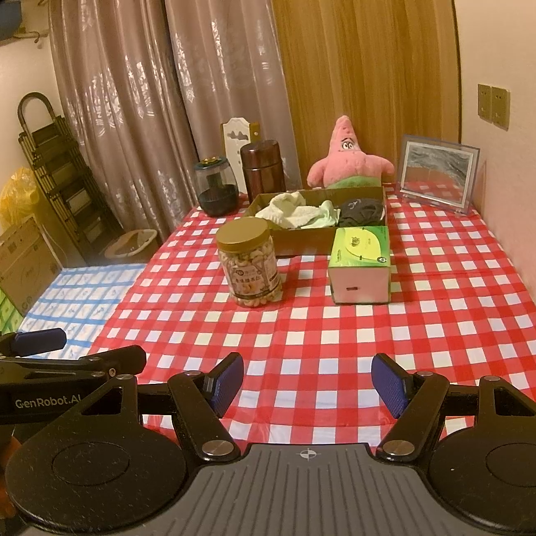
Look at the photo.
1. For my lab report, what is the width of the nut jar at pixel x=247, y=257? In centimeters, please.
About 9.0 centimetres.
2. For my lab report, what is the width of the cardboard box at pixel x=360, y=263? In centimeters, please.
About 9.6 centimetres.
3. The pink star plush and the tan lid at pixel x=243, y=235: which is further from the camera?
The pink star plush.
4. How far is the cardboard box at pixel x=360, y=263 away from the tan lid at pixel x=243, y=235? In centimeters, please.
About 19.2 centimetres.
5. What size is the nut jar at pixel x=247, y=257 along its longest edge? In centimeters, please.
About 15.9 centimetres.
